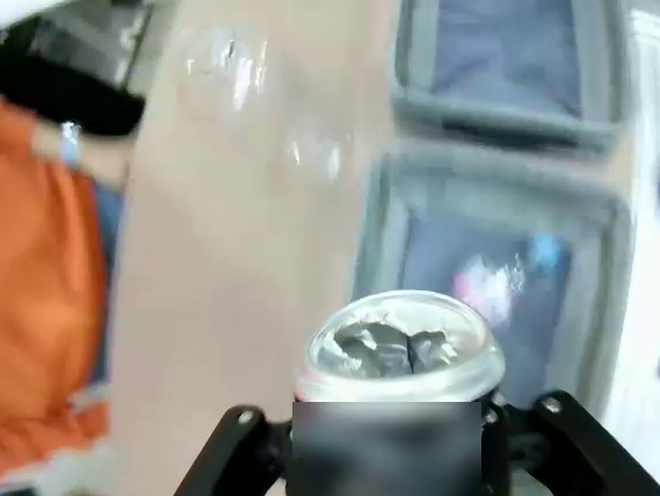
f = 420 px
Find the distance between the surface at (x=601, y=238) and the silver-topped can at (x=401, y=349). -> roughly 31.5 cm
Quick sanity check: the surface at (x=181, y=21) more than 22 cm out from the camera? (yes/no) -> yes
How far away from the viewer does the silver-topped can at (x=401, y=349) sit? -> roughly 10.7 cm
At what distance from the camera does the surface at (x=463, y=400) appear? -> roughly 8.5 cm
